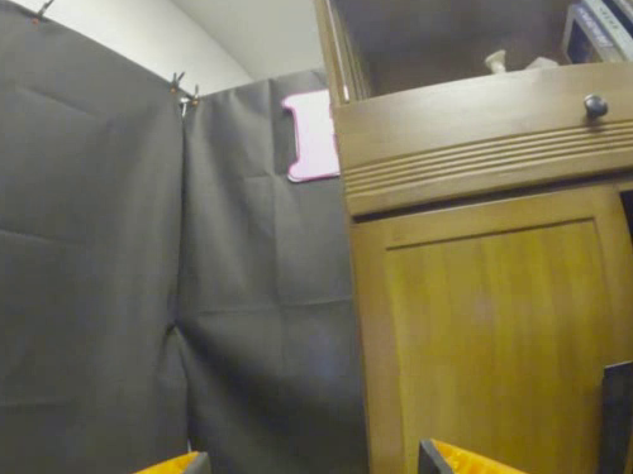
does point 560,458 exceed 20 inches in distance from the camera Nope
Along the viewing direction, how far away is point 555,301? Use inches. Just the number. 12.2
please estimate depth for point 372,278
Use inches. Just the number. 15.0
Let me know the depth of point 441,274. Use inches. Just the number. 14.0
